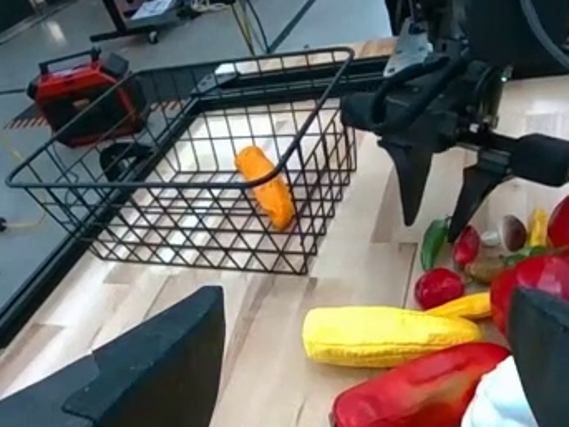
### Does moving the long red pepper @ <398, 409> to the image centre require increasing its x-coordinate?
no

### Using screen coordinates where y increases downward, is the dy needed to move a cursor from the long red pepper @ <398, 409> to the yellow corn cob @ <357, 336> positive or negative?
negative

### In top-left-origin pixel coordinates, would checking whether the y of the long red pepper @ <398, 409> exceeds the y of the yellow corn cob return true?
yes

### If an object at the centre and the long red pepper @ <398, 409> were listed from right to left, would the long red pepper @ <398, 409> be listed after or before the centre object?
before

